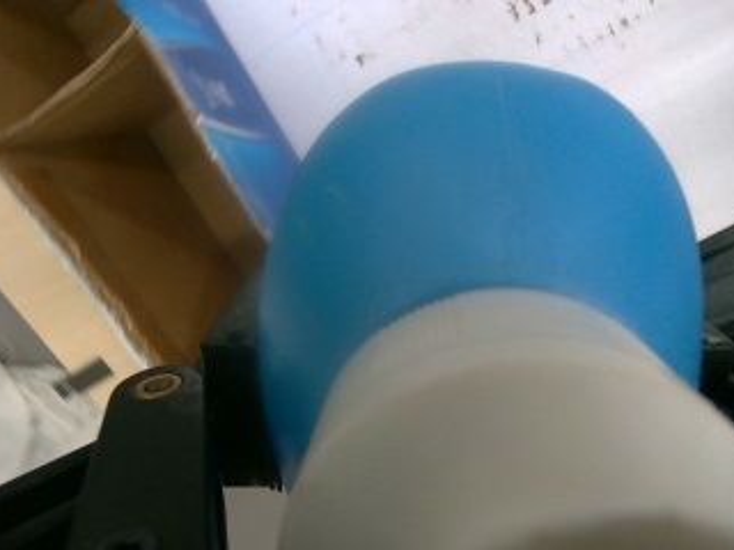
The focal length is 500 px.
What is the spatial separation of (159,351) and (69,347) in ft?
0.862

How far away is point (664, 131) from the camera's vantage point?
0.374 meters

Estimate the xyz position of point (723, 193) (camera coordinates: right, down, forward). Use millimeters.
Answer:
(287, -66, 384)

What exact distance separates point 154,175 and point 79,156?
74mm

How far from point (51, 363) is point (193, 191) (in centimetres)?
108.4

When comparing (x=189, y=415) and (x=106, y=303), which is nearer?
(x=189, y=415)

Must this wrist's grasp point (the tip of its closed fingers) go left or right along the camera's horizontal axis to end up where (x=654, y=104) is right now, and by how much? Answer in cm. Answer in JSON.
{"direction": "right", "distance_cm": 20.5}

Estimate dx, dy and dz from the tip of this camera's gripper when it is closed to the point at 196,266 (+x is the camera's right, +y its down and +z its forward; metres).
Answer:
(-0.140, -0.014, 0.258)

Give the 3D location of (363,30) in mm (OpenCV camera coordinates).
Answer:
(-2, -181, 369)

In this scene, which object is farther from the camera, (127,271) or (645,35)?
(645,35)

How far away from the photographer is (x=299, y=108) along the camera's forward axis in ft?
1.275

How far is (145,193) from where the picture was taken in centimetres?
35.6

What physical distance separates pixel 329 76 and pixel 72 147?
0.181 metres

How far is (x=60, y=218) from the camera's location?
267 mm

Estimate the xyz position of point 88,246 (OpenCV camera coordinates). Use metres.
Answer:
(-0.150, -0.016, 0.276)

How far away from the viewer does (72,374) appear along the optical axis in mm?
497

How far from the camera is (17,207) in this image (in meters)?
0.446

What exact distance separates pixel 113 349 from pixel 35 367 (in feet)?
3.170

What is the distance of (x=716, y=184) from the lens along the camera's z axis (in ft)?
1.255

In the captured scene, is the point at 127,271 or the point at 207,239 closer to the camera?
the point at 127,271

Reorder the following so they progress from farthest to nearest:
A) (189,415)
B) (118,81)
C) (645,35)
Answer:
(645,35) > (118,81) > (189,415)

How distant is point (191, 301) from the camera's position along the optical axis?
343 millimetres

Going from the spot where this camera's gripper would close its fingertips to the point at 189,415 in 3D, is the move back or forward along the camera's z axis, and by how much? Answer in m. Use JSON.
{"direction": "back", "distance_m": 0.031}

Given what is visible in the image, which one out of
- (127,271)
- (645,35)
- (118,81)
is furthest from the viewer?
(645,35)

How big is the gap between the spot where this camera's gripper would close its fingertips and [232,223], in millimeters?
331

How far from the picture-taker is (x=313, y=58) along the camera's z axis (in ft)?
1.238

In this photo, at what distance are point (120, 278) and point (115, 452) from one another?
240 mm
